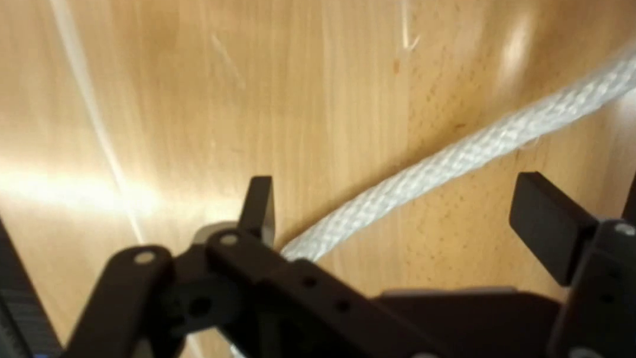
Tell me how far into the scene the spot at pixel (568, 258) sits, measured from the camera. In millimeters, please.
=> Maybe 123 mm.
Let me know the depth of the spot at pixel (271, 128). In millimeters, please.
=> About 213 mm.
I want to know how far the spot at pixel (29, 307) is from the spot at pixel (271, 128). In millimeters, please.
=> roughly 168 mm
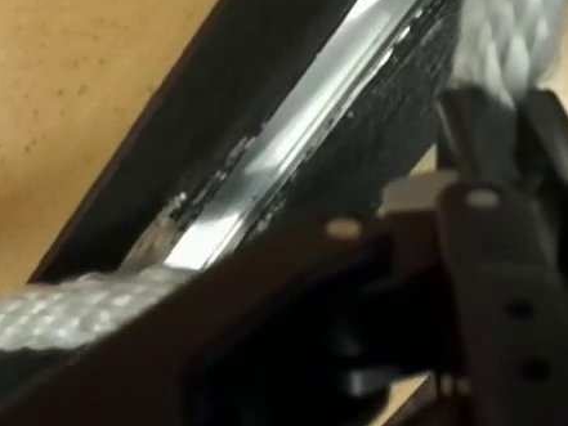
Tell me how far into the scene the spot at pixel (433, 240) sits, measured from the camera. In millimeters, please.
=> Maybe 123 mm.
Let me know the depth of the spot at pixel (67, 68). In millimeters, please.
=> About 302 mm.
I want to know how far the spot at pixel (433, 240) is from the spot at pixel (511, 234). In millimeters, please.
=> roughly 14 mm
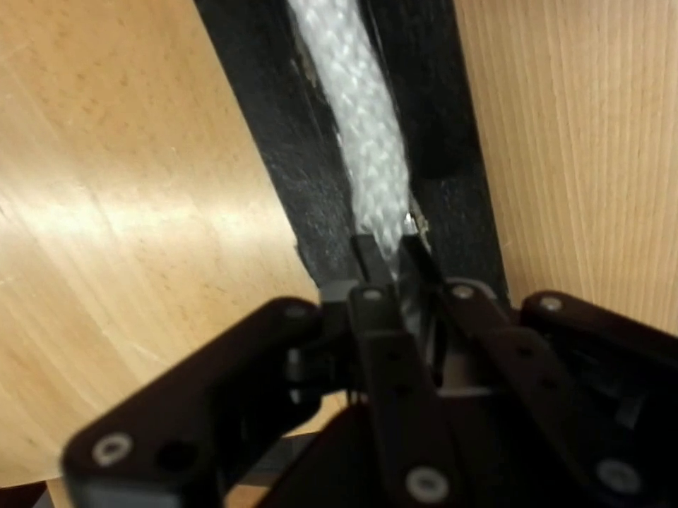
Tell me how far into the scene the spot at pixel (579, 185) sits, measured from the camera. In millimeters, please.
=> Maybe 230 mm.
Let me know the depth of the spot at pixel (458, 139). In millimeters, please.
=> About 162 mm.
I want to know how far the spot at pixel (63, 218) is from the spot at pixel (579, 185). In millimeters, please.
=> roughly 238 mm
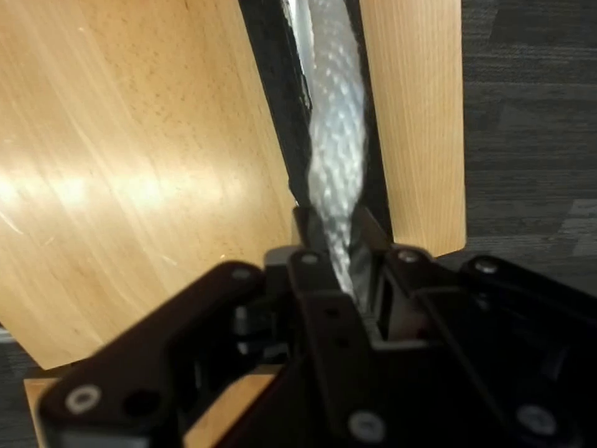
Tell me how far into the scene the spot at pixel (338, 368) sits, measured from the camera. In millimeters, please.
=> Maybe 79 mm.
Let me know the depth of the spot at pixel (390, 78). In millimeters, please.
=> About 356 mm.
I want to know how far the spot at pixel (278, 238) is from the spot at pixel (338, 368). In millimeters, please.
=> roughly 343 mm
